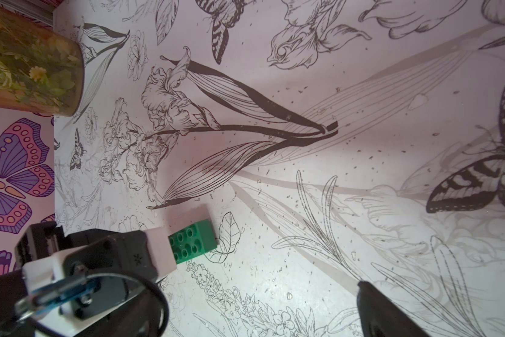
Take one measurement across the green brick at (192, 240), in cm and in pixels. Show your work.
Real size ≈ 3.1 cm
Edges: (187, 226), (198, 255)
Apparent size = sqrt((198 - 187)^2 + (255 - 226)^2) = 31 px
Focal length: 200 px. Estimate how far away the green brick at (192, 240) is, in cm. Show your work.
Depth = focal length * real size / apparent size = 200 * 3.1 / 31 = 20.0 cm
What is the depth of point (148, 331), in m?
0.086
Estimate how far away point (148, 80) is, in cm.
28.9
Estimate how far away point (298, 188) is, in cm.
17.9
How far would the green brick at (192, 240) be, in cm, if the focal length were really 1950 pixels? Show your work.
Depth = focal length * real size / apparent size = 1950 * 3.1 / 31 = 195.0 cm
